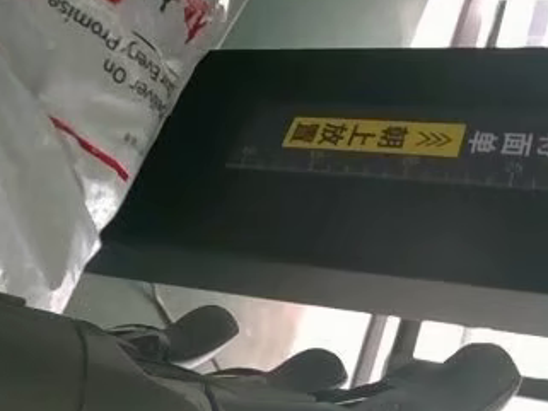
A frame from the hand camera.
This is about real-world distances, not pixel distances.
Kindly provide the distance between point (279, 203) and point (272, 229).
About 1.5 centimetres apart.
What's the straight distance from point (403, 251) over to point (369, 253)?
Just about 1.5 centimetres.
Checking: how far is point (355, 260) from point (483, 173)?
Roughly 7.0 centimetres in a straight line.
quick q: point (369, 253) under 70 centimetres from the cam? Return a boolean.
True
What's the distance to point (355, 260) from the camera position?
Point (355, 260) sits about 32.0 centimetres away.
please estimate depth for point (403, 251)
31.4 centimetres from the camera.
